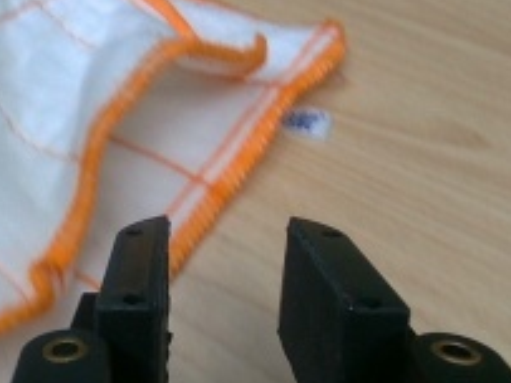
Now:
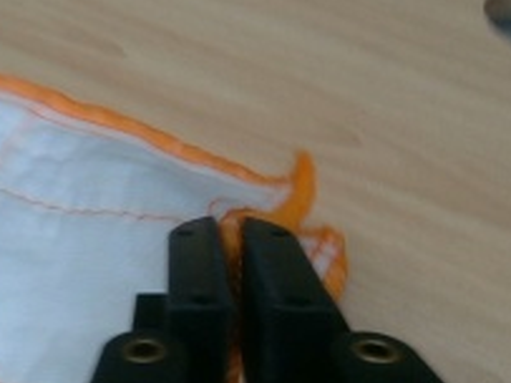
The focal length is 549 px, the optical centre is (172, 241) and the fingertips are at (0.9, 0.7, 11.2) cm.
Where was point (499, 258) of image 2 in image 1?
[481, 64]
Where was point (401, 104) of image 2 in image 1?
out of view
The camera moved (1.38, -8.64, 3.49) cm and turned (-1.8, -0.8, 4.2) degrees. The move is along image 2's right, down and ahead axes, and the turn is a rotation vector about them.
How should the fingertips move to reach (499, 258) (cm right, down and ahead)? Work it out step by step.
Same point in image 1: (481, 64)
Lens distortion: small
With the camera's turn undone = (481, 64) rotated by (1.8, 0.8, -4.2) degrees = (480, 20)
Shift in y = 20 − 258 = -238 px
Pixels from centre = 20 − 241 = -221 px
Depth = (focal length × move down − pixels from centre × move ahead) ÷ shift = (549 × (-8.64) − (-221) × 3.49) ÷ (-238) = (-4743.36 − (-771.29)) ÷ (-238) = -3972.07 ÷ (-238) = 16.7 cm
Right of the camera = (x − centre x) × depth ÷ focal length = (499 − 172) × 16.7 ÷ 549 = 9.9 cm
Down from the camera = (y − centre y) × depth ÷ focal length = (258 − 241) × 16.7 ÷ 549 = 0.5 cm
From the fingertips = (right, down, depth) − fingertips = (9.9, 0.5, 16.7) − (0.9, 0.7, 11.2) = (9.0, -0.2, 5.5) cm
Between the fingers? no
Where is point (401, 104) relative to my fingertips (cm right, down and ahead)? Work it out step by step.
Same point in image 1: out of view, so can't triangulate
Depth by eye ≈ 19.9 cm
Right of the camera = (x − centre x) × depth ÷ focal length = (401 − 172) × 19.9 ÷ 549 = 8.3 cm
Down from the camera = (y − centre y) × depth ÷ focal length = (104 − 241) × 19.9 ÷ 549 = -5.0 cm
From the fingertips = (right, down, depth) − fingertips = (8.3, -5.0, 19.9) − (0.9, 0.7, 11.2) = (7.4, -5.7, 8.7) cm
Between the fingers? no
